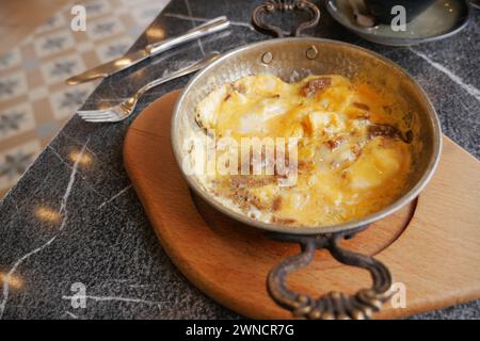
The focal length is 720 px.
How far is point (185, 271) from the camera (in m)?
0.50
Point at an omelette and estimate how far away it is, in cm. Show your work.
Pixel: (321, 153)
Edges: (206, 134), (411, 158)
Apparent span = √((411 - 206)² + (158 - 134)²) = 206 px
True span ≈ 15.6 cm
Distance = focal length × true span / apparent span = 720 × 15.6 / 206 = 54.5 cm
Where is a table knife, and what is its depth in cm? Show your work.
Pixel: (148, 52)
Edges: (65, 82), (227, 20)
Apparent span = √((227 - 65)² + (82 - 20)²) = 173 px
True span ≈ 16.2 cm
Distance = focal length × true span / apparent span = 720 × 16.2 / 173 = 67.4 cm
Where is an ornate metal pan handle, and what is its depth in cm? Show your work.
Pixel: (330, 298)
Edges: (271, 271), (389, 292)
Apparent span = √((389 - 271)² + (292 - 271)²) = 120 px
True span ≈ 7.3 cm
Distance = focal length × true span / apparent span = 720 × 7.3 / 120 = 43.8 cm
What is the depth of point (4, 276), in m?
0.52
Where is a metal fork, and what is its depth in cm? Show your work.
Pixel: (133, 99)
Edges: (86, 120), (219, 53)
Apparent span = √((219 - 86)² + (120 - 53)²) = 149 px
True span ≈ 12.8 cm
Distance = focal length × true span / apparent span = 720 × 12.8 / 149 = 61.9 cm
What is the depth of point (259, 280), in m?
0.49
